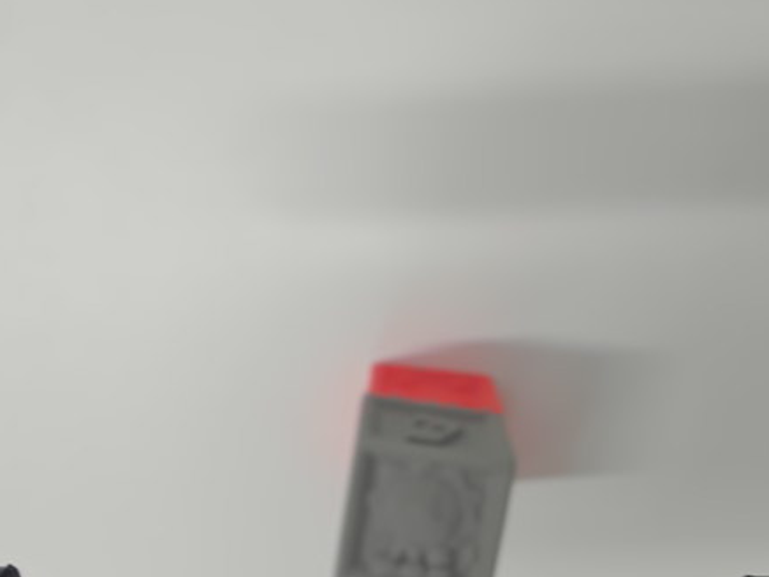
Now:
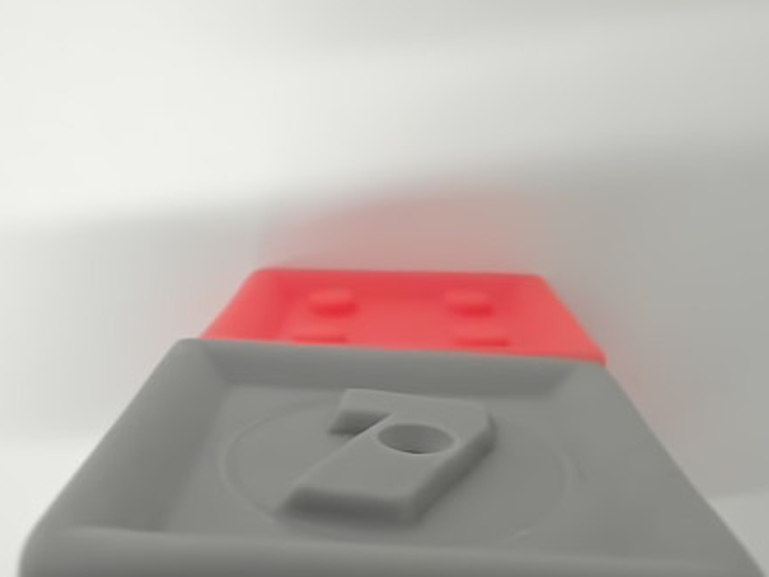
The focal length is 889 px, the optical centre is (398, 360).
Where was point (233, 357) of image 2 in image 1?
[384, 399]
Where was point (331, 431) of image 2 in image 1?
[416, 423]
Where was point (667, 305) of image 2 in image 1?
[541, 391]
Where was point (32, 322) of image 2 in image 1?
[276, 376]
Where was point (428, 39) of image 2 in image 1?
[451, 279]
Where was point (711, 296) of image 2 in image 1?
[559, 389]
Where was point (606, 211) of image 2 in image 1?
[518, 351]
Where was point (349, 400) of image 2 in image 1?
[421, 415]
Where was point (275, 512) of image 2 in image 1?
[405, 440]
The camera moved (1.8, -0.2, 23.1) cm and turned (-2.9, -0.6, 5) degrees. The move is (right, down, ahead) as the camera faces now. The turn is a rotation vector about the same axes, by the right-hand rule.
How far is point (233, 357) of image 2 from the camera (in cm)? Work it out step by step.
In image 1: (384, 399)
Lens distortion: small
With the camera's turn undone = (384, 399) rotated by (2.9, 0.6, -5) degrees = (395, 355)
Shift in x = 395 − 233 = 162 px
Pixels from centre = 395 − 398 = -3 px
Depth = (focal length × move right − pixels from centre × move ahead) / shift = (889 × 1.8 − (-3) × 23.1) / 162 = (1600.2 − (-69.3)) / 162 = 1669.5 / 162 = 10.3 cm
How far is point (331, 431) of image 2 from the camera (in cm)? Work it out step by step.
In image 1: (416, 423)
Lens distortion: small
With the camera's turn undone = (416, 423) rotated by (2.9, 0.6, -5) degrees = (429, 376)
Shift in x = 429 − 331 = 98 px
Pixels from centre = 429 − 398 = 31 px
Depth = (focal length × move right − pixels from centre × move ahead) / shift = (889 × 1.8 − 31 × 23.1) / 98 = (1600.2 − 716.1) / 98 = 884.1 / 98 = 9.0 cm
